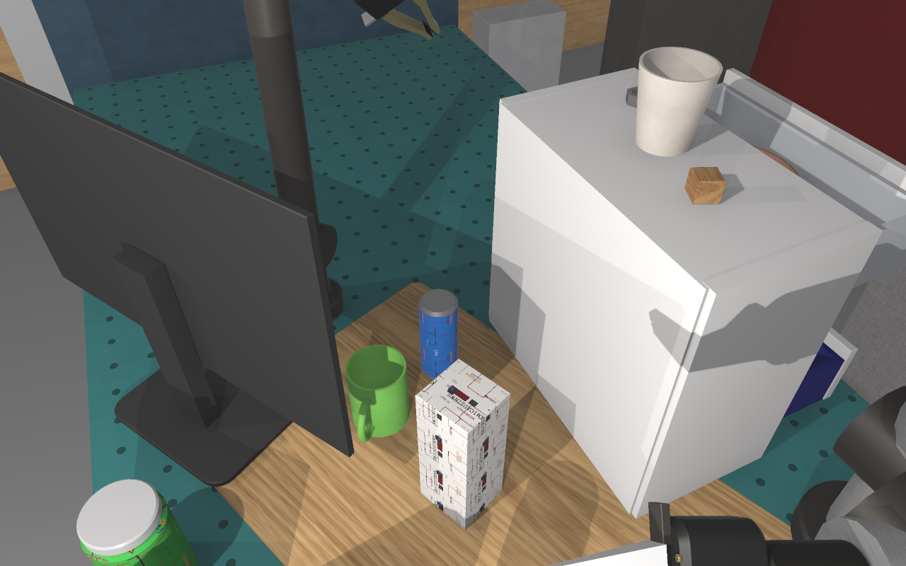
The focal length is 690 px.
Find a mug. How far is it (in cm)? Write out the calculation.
Position in the image: (379, 402)
Endpoints: (372, 345), (386, 435)
Size in the image = √((386 − 372)² + (435 − 345)²) = 91 px
Actual size ≈ 12.0 cm
Depth = focal length × actual size ÷ size in the image = 690 × 12.0 ÷ 91 = 91.0 cm
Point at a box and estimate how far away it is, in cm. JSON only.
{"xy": [461, 441], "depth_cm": 69.8}
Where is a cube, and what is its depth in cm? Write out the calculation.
Position in the image: (705, 185)
Endpoints: (705, 167), (705, 204)
Size in the image = 204 − 167 = 37 px
Actual size ≈ 3.5 cm
Depth = focal length × actual size ÷ size in the image = 690 × 3.5 ÷ 37 = 65.3 cm
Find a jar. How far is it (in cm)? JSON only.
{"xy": [132, 528], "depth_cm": 66.2}
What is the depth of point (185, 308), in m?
0.781
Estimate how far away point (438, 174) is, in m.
1.371
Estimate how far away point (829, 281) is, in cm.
65.2
